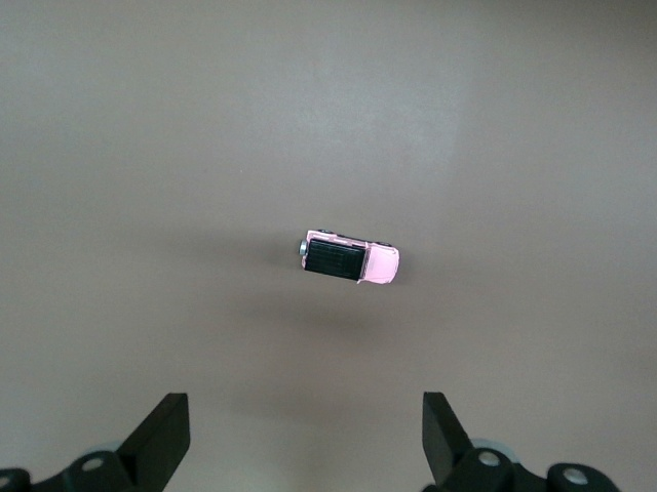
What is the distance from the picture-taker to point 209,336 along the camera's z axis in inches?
22.36

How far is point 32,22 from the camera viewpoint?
492mm

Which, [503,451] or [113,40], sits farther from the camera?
[503,451]

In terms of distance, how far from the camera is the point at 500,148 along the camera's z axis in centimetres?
52.1

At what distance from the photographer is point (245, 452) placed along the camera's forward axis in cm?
60.3

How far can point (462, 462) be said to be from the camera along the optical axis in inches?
4.22

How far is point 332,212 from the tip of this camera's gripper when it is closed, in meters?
0.390

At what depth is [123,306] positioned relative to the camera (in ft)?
1.838

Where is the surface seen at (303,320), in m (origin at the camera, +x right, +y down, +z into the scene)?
(-0.040, 0.099, 0.564)

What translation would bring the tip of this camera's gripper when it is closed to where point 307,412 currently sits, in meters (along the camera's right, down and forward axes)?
(-0.026, 0.179, 0.426)

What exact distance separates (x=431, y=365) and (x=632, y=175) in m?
0.375

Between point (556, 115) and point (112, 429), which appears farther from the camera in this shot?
point (112, 429)

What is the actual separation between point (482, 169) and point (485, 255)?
117mm

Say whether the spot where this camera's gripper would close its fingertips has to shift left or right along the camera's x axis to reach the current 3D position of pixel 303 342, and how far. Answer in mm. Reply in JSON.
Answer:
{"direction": "left", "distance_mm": 30}

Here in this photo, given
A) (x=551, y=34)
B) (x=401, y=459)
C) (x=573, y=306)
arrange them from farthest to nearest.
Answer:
1. (x=401, y=459)
2. (x=573, y=306)
3. (x=551, y=34)

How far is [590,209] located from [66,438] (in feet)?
2.724

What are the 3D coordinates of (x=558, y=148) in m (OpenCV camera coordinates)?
(0.300, -0.135, 0.521)

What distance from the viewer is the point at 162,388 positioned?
1.910ft

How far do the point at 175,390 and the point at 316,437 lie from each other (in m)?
0.222

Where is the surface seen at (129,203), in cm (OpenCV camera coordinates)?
(-27.2, -6.4, 53.4)

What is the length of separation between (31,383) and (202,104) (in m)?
0.480

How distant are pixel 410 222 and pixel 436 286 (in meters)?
0.098

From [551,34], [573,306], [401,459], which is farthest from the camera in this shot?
[401,459]

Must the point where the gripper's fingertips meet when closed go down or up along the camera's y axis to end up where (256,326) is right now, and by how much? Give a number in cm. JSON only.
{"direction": "down", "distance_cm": 4.6}

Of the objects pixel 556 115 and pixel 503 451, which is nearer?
pixel 556 115

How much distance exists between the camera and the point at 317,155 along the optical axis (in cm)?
52.3

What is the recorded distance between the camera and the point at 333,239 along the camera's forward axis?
19.95 inches
